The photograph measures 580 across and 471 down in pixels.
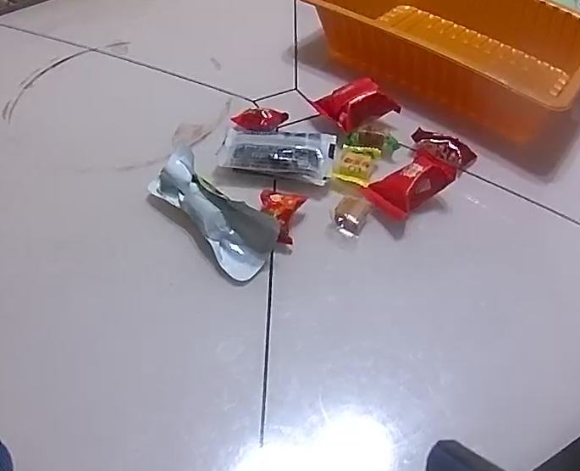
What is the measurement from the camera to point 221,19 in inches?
26.57

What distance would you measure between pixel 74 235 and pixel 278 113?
194mm

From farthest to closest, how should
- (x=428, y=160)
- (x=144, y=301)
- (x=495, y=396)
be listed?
(x=428, y=160) > (x=144, y=301) > (x=495, y=396)

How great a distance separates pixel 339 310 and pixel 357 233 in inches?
2.75

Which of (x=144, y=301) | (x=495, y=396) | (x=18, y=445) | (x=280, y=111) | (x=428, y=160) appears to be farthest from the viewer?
(x=280, y=111)

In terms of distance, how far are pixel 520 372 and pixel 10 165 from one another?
43.1 cm

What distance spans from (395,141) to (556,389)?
0.240m

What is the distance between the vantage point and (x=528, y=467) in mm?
337

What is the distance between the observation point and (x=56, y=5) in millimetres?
709

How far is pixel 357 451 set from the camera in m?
0.343

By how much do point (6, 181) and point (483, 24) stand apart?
525 mm

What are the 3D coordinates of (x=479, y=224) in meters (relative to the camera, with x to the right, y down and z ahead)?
(0.146, -0.010, 0.470)

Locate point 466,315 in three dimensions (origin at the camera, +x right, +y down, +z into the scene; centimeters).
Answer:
(11.9, 5.2, 41.2)

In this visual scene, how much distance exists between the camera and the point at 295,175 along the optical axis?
1.564 ft

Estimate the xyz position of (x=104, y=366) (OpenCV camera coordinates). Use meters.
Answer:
(-0.115, 0.081, 0.374)

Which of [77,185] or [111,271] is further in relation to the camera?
[77,185]

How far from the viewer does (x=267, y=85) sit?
0.585 m

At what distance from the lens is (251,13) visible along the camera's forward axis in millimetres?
686

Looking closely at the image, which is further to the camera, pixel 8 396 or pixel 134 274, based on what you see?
pixel 134 274

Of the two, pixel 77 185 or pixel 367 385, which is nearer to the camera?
pixel 367 385

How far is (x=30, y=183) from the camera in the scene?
1.595 feet

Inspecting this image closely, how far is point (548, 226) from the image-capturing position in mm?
473

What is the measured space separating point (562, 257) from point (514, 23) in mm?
316
